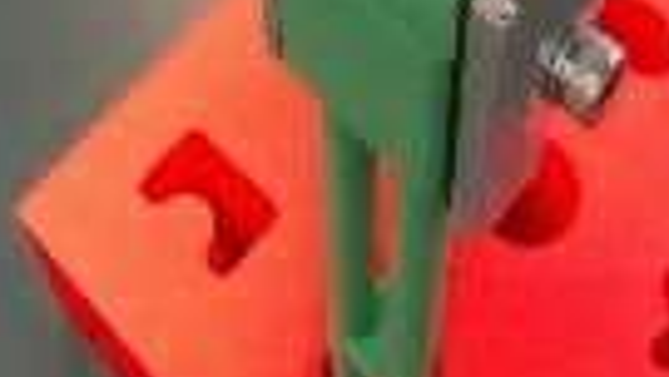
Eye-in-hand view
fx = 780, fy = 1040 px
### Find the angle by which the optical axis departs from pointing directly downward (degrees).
approximately 38 deg

